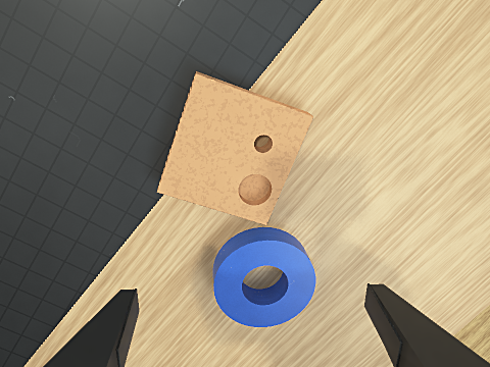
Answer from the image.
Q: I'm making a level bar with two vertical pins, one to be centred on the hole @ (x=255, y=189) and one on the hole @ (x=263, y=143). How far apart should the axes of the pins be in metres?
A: 0.03 metres
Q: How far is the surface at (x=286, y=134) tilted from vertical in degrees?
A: 90 deg
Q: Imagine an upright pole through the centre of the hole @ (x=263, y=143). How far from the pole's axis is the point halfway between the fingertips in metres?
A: 0.03 metres
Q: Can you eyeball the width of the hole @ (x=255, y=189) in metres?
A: 0.02 metres
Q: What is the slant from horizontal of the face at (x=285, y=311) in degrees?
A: 0 deg
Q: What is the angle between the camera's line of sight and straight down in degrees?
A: 22 deg
